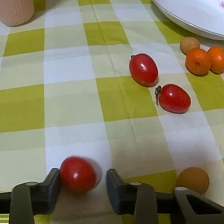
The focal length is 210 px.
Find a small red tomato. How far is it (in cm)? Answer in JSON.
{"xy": [78, 174], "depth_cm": 14.4}
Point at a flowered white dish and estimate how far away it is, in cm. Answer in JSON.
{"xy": [200, 11], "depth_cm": 29.4}
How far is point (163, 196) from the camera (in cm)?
9.6
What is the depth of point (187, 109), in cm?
19.8
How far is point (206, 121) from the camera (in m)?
0.198
